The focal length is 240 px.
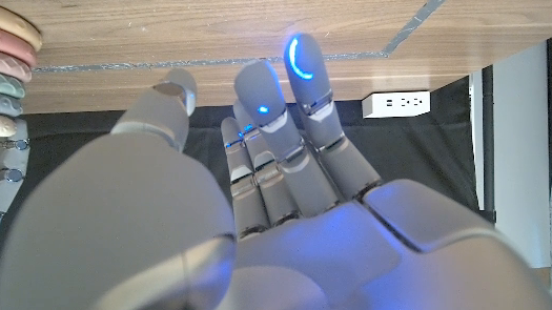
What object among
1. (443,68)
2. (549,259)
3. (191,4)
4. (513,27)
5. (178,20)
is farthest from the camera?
(549,259)

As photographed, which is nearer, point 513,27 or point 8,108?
point 8,108

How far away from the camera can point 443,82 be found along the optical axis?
50.3 centimetres

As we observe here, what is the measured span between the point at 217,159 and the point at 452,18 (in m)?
0.52

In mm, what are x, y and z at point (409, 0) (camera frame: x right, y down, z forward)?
(134, -142, 237)

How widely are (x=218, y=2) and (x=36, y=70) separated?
33.5cm

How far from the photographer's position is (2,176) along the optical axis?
0.827ft

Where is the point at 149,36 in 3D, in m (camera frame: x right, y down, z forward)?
(-0.148, -0.128, 0.287)

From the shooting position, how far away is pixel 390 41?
1.045 feet

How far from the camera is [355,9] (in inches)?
9.85

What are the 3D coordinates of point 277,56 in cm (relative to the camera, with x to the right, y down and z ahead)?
(0.2, -13.3, 35.3)

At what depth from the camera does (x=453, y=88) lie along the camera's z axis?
56.2 centimetres

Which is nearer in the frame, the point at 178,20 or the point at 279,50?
the point at 178,20

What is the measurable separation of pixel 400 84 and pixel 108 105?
0.67 meters

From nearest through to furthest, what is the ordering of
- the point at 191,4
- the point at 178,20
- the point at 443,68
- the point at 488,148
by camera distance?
the point at 191,4
the point at 178,20
the point at 443,68
the point at 488,148

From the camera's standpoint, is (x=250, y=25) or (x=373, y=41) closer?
(x=250, y=25)

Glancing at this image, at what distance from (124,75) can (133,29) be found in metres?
0.15

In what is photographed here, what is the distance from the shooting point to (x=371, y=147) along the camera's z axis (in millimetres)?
616

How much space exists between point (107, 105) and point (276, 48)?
464mm

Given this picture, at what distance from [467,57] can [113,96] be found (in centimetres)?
65.8

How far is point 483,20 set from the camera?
0.905 ft

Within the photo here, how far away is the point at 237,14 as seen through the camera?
0.25m

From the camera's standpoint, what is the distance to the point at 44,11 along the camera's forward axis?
238mm
